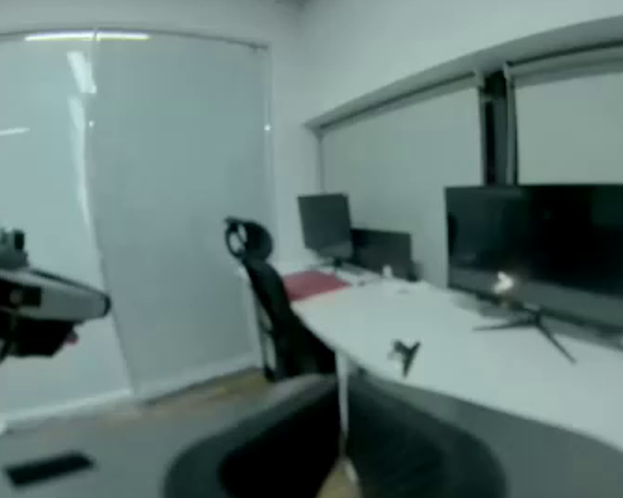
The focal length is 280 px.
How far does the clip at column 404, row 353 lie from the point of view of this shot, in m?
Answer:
approx. 0.72 metres
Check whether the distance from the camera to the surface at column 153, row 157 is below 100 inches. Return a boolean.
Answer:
true
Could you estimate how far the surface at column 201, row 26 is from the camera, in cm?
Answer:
approx. 163 centimetres
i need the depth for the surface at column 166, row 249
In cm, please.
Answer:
approx. 176 centimetres
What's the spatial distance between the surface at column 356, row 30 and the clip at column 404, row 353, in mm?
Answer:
approx. 1811 millimetres
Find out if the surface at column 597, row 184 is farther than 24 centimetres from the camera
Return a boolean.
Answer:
true
